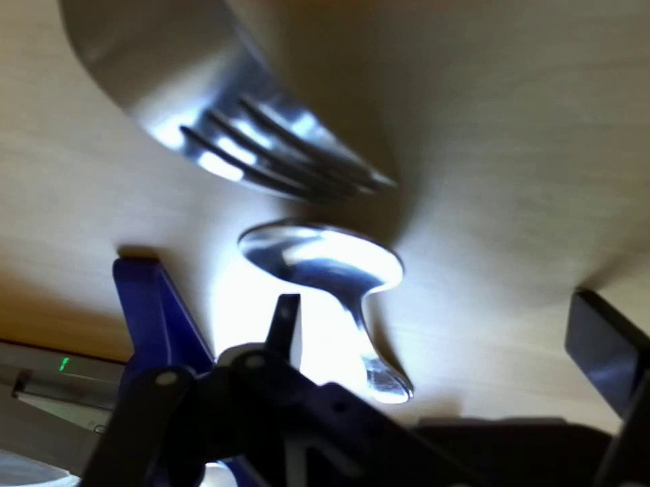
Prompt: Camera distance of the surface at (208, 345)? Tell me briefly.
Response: The surface at (208, 345) lies at roughly 23.8 centimetres from the camera.

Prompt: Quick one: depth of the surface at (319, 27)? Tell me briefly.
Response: The distance from the camera to the surface at (319, 27) is 8.9 centimetres.

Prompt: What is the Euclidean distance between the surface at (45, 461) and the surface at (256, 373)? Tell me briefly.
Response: The distance separating the surface at (45, 461) and the surface at (256, 373) is roughly 19.5 centimetres.

